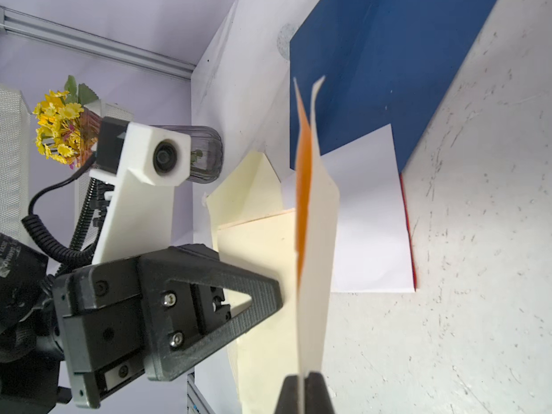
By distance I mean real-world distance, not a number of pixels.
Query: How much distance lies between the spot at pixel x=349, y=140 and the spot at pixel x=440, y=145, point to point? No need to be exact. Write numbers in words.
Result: Ninety-one millimetres
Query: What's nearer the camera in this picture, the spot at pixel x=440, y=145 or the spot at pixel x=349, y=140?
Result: The spot at pixel x=440, y=145
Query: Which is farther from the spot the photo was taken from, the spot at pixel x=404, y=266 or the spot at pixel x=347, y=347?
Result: The spot at pixel x=347, y=347
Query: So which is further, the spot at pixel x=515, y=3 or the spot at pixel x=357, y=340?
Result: The spot at pixel x=357, y=340
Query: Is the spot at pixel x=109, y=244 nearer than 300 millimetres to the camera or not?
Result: Yes
